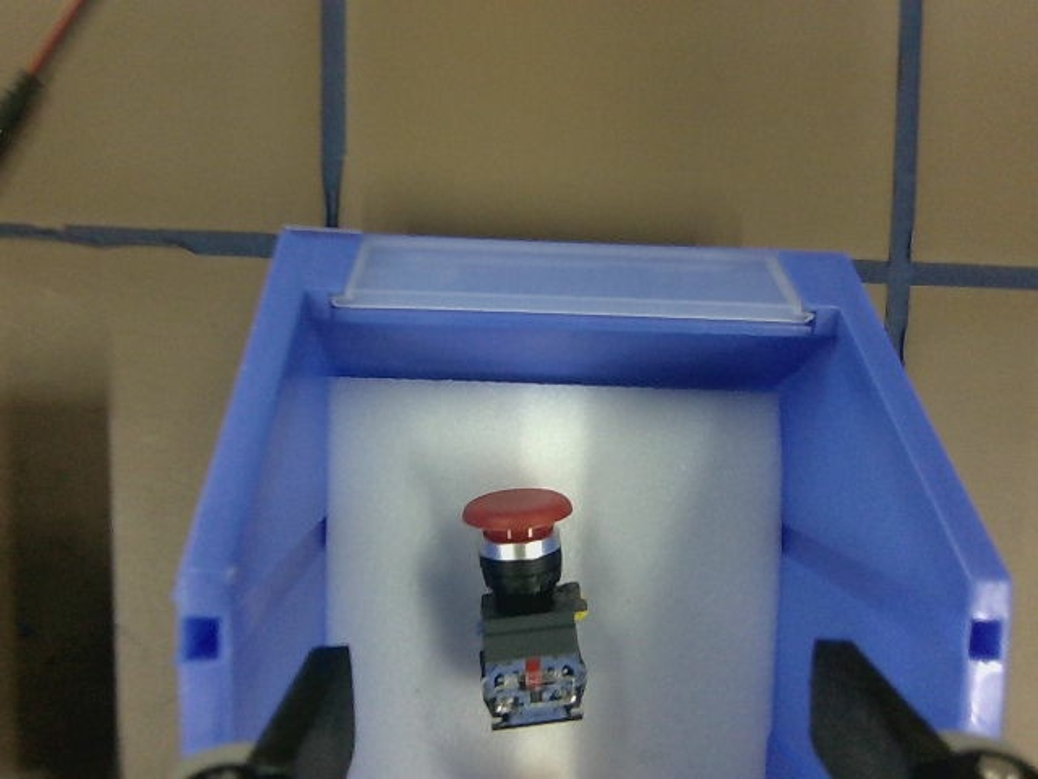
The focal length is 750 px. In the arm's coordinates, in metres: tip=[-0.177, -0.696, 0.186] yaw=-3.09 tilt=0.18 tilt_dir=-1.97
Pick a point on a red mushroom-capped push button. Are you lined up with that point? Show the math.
Red mushroom-capped push button: pixel (510, 515)
Where the gripper would land: (536, 574)
Gap right in the image: about -0.009 m
Gap up in the image: about 0.020 m
Image right, in the arm's axes = (cos(yaw), sin(yaw)) = (cos(-3.09), sin(-3.09)) = (-0.999, -0.052)
Image up, in the arm's axes = (-sin(yaw), cos(yaw)) = (0.052, -0.999)
Move = gap right * image right + gap up * image up = -0.009 * (-0.999, -0.052) + 0.020 * (0.052, -0.999) = (0.010, -0.020) m
Target = tip + move = (-0.177, -0.696) + (0.010, -0.020) = (-0.167, -0.716) m
Length of the move = sqrt(0.010^2 + (-0.020)^2) = 0.022 m
Lined up (within 0.02 m)? 0.022 >= 0.02, so no
